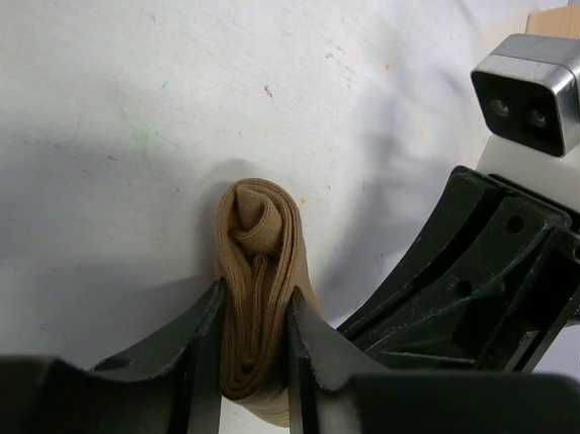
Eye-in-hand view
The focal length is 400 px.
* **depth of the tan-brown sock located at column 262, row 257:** 6in
